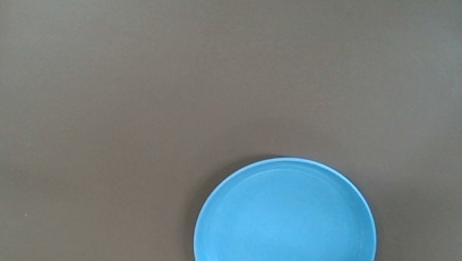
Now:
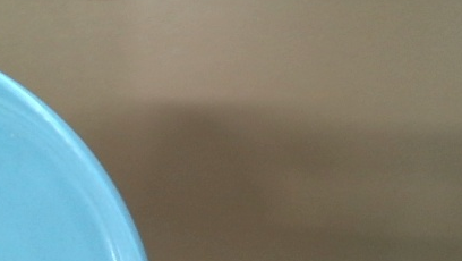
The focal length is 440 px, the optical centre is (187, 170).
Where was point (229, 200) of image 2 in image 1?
[64, 138]
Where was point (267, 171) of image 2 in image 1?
[91, 121]
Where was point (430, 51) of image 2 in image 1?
[198, 55]
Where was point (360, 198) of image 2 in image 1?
[150, 147]
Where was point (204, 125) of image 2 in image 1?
[51, 82]
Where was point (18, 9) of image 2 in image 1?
out of view
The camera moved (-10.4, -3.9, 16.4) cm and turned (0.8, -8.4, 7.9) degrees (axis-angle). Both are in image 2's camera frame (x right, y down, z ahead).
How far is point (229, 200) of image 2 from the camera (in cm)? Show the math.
Same point in image 1: (64, 138)
Lens distortion: small
Without the rotation = (64, 138) rotated by (-0.8, 8.4, -7.9) degrees = (128, 157)
Parallax in x = 128 - 229 = -101 px
Pixels from centre = 128 - 187 = -59 px
Depth = (focal length × move right - pixels from centre × move ahead) / parallax = (440 × (-10.4) - (-59) × 16.4) / (-101) = (-4576 - (-967.6)) / (-101) = -3608.4 / (-101) = 35.7 cm
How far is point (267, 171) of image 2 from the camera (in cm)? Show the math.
Same point in image 1: (91, 121)
Lens distortion: small
Without the rotation = (91, 121) rotated by (-0.8, 8.4, -7.9) degrees = (152, 137)
Parallax in x = 152 - 267 = -115 px
Pixels from centre = 152 - 187 = -35 px
Depth = (focal length × move right - pixels from centre × move ahead) / parallax = (440 × (-10.4) - (-35) × 16.4) / (-115) = (-4576 - (-574)) / (-115) = -4002 / (-115) = 34.8 cm
